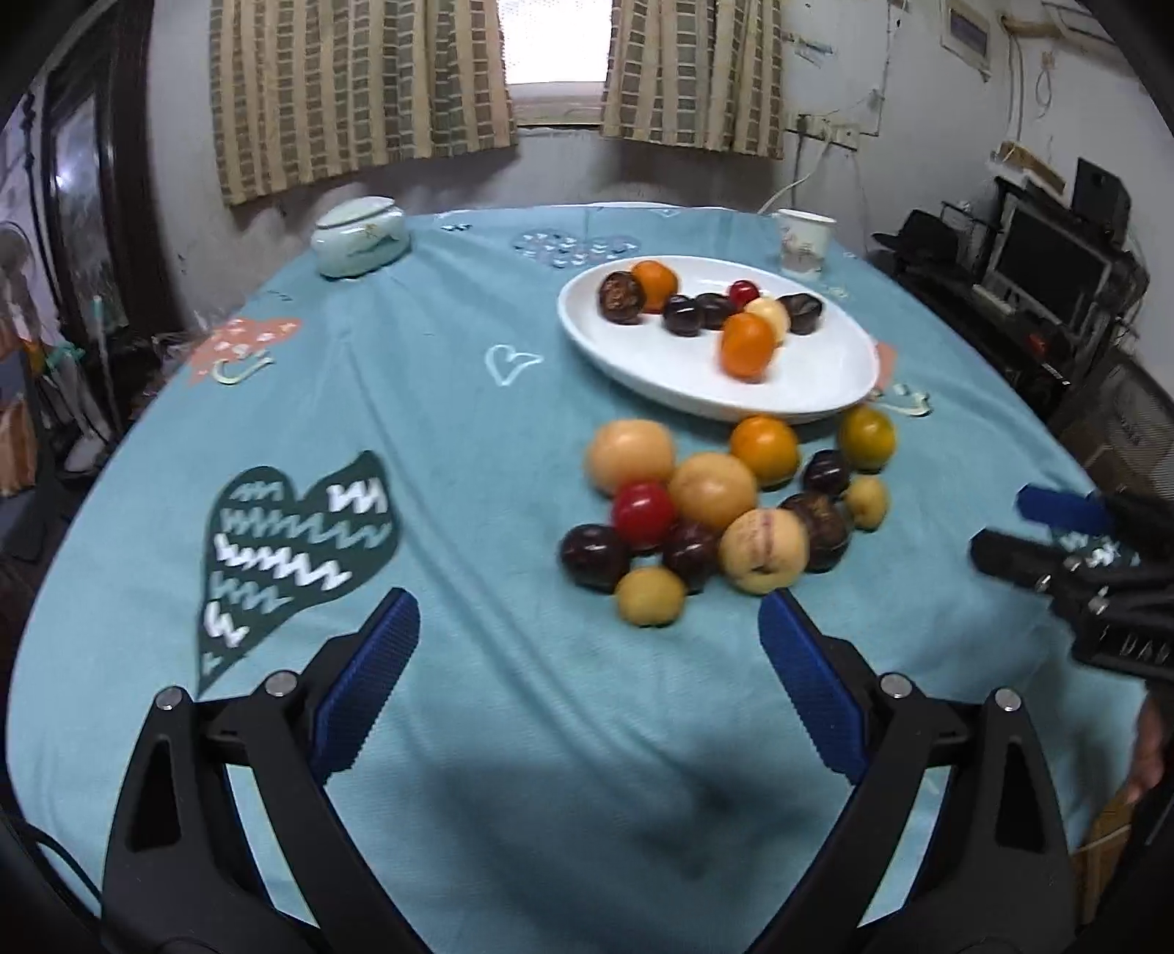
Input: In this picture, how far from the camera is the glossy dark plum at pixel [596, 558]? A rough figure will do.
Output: 19 cm
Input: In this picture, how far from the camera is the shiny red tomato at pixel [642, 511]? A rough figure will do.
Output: 20 cm
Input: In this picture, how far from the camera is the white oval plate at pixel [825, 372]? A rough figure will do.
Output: 32 cm
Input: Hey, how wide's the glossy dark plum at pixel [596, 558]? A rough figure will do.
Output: 3 cm
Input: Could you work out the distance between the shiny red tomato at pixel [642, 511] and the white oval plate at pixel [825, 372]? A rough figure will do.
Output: 23 cm
